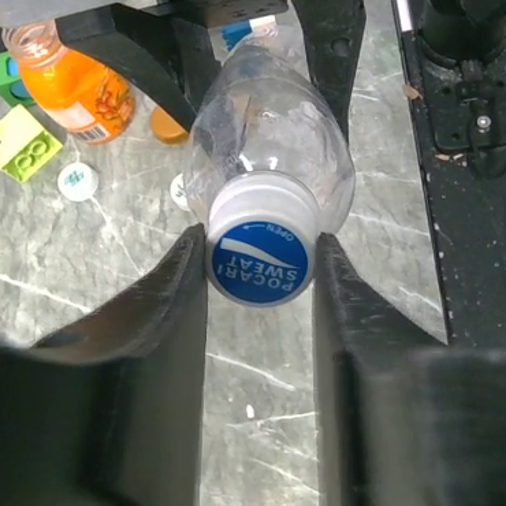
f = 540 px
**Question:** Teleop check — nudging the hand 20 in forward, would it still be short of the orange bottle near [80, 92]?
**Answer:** nope

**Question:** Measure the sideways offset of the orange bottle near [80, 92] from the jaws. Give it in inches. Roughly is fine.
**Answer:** 6 in to the left

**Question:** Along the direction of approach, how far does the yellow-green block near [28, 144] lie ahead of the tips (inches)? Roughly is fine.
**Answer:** approx. 9 in

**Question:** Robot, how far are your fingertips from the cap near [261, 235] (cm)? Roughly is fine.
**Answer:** approx. 2 cm

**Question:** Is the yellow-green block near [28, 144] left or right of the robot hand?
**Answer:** left

